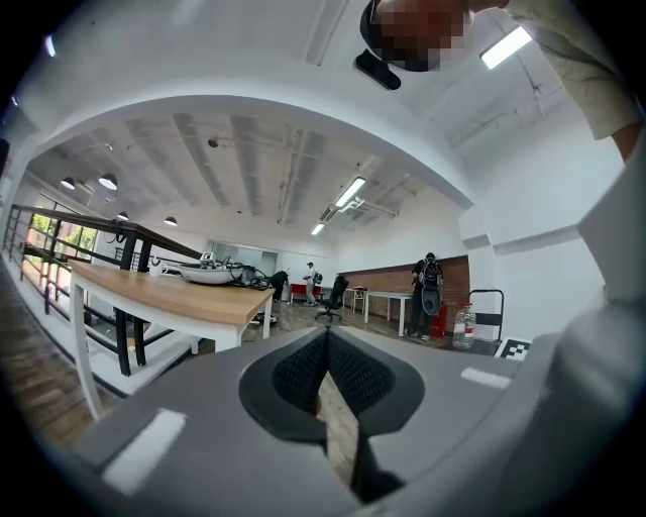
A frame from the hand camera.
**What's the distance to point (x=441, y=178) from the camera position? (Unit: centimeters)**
The depth is 520.4 centimeters.

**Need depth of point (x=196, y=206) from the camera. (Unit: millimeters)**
Depth: 15651 millimeters.

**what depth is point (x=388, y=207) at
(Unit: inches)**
527.0 inches, roughly.

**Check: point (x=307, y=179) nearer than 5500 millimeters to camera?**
No.

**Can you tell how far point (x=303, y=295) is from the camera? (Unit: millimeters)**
It's about 19121 millimeters away.

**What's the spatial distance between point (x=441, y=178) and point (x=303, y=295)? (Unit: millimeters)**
roughly 18096 millimeters

